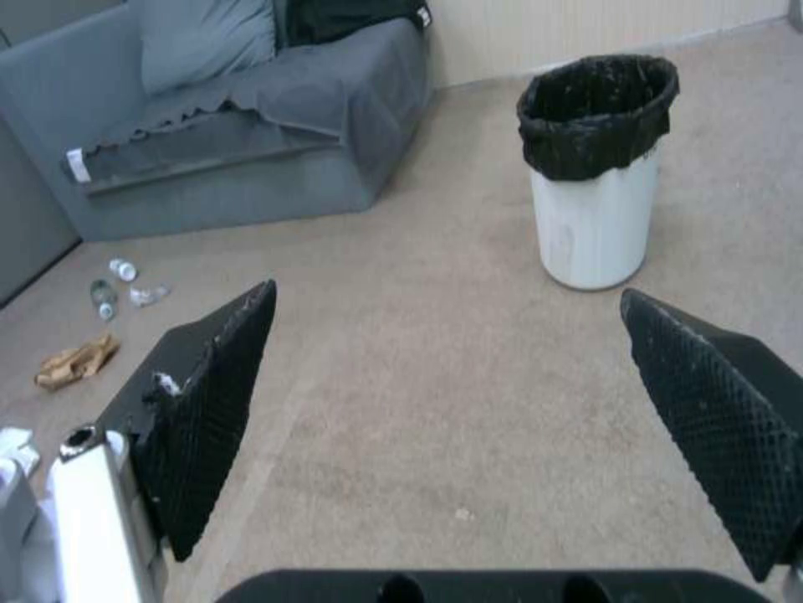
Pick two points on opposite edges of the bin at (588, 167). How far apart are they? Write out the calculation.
True size: about 21.8 cm
Edge pixels: (525, 154), (656, 181)
Apparent size = sqrt((656 - 525)^2 + (181 - 154)^2) = 134 px
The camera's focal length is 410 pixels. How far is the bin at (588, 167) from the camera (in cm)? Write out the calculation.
Distance = focal length * true size / apparent size = 410 * 21.8 / 134 = 66.7 cm
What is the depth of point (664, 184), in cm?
91.6
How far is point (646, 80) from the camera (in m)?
0.723
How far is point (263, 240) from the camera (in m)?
1.302
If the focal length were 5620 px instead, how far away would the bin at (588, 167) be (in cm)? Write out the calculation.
Distance = focal length * true size / apparent size = 5620 * 21.8 / 134 = 914.3 cm
